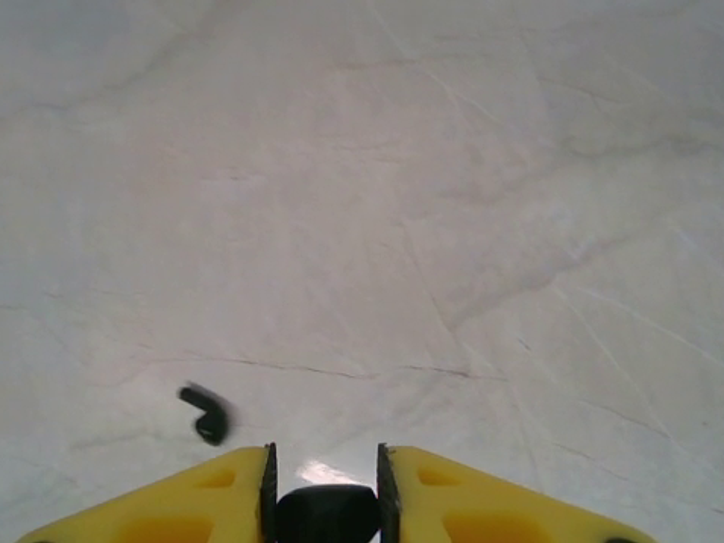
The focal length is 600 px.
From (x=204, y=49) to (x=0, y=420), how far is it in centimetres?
26.1

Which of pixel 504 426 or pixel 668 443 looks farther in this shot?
pixel 504 426

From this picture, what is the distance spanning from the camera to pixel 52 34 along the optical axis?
0.32m

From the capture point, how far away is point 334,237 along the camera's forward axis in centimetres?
23.5

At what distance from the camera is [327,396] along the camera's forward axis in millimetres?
239

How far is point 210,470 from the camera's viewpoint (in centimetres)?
8.0

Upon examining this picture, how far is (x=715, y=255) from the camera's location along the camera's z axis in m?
0.17

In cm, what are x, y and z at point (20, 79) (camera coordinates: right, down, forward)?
(-20.3, -11.4, 33.6)

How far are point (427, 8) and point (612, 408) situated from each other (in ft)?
0.49

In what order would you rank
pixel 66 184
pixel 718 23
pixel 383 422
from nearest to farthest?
pixel 718 23, pixel 383 422, pixel 66 184

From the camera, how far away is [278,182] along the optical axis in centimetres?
24.7

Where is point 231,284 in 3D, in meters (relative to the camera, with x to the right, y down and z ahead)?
(-0.058, 0.006, 0.261)

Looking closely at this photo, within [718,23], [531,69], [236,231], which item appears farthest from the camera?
[236,231]

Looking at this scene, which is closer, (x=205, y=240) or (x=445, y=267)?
(x=445, y=267)

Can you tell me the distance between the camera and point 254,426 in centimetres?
25.7

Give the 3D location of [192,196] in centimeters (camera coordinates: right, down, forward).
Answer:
(-7.9, -3.5, 27.1)

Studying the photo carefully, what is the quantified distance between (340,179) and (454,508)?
0.18m

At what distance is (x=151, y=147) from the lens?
283 mm

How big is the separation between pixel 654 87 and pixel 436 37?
74 millimetres

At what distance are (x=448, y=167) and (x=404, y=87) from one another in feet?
0.12

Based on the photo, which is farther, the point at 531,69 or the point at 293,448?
the point at 293,448

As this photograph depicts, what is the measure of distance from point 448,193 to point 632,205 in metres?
0.06

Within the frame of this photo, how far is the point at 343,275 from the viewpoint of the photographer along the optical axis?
0.23 meters
